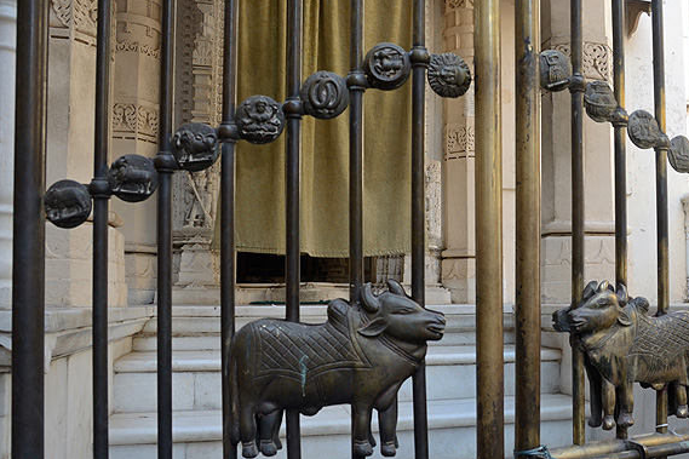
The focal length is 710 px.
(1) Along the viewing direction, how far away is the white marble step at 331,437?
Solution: about 2.12 metres
